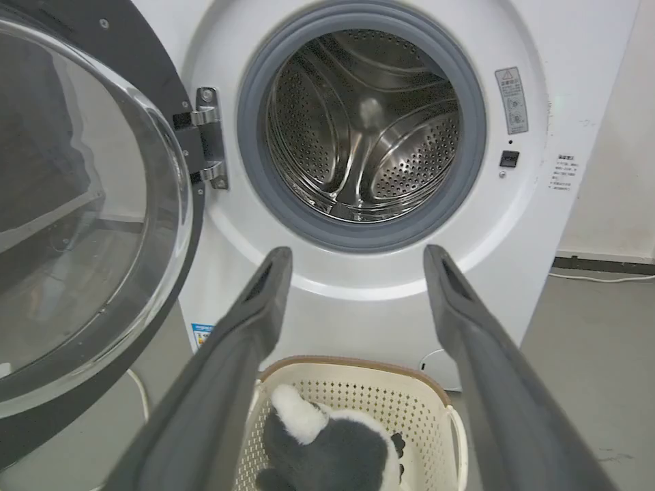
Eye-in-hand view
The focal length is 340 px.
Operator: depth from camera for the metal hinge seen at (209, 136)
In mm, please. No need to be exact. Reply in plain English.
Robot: Depth: 480 mm.
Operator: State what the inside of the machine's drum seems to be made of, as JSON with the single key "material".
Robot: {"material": "metal"}
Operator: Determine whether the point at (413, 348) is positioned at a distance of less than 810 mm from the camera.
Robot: Yes
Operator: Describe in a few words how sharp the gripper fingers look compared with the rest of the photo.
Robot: Blurrier than the background
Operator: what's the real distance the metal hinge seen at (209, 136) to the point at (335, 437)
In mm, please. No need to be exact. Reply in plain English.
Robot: It comes to 458 mm.
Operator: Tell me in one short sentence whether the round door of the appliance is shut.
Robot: No, the round door is swung open to the left.
